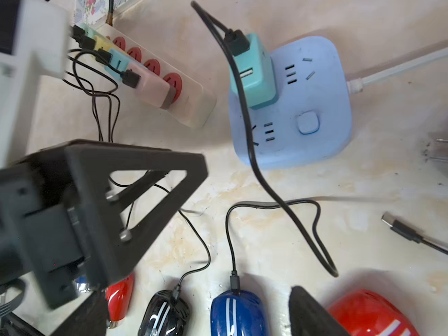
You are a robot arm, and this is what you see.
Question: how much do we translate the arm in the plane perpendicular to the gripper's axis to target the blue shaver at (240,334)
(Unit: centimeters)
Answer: Right: 4 cm, down: 12 cm

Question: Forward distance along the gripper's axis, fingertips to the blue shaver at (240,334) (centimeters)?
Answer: 6 cm

